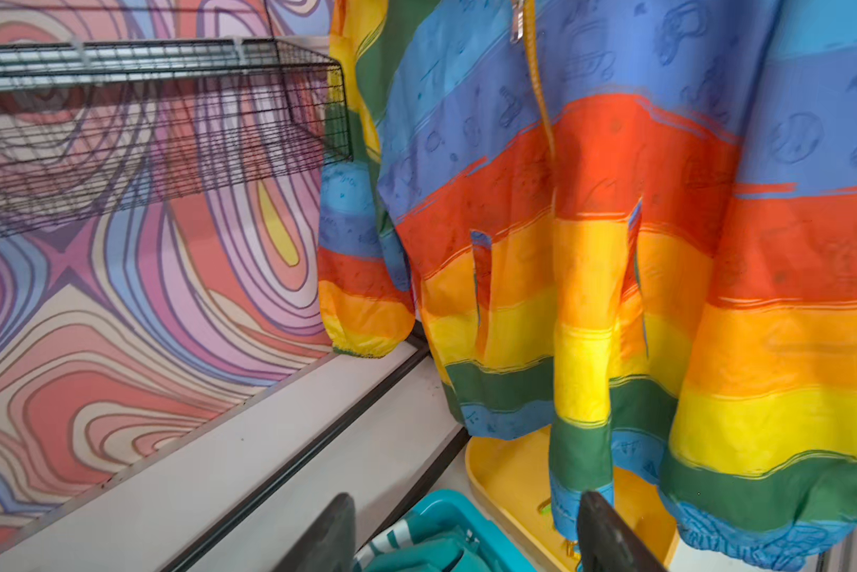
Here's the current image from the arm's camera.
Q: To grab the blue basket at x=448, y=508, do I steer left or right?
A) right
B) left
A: B
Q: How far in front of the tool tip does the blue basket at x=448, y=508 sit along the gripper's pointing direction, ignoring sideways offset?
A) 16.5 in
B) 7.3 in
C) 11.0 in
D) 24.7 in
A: B
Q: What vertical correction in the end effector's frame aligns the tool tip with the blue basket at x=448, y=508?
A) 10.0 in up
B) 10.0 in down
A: B
